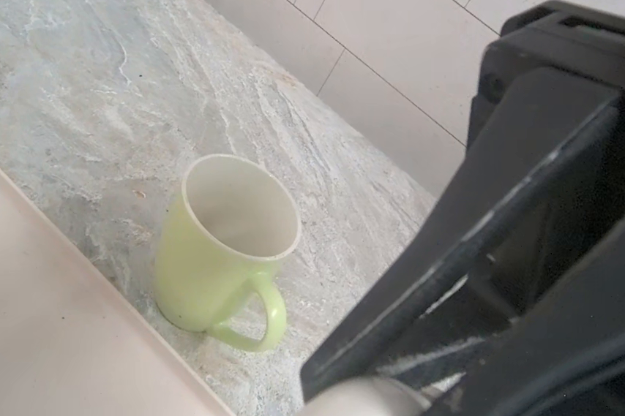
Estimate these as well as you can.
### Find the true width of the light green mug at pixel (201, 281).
3.3 inches.

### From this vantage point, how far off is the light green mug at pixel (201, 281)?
12.3 inches.

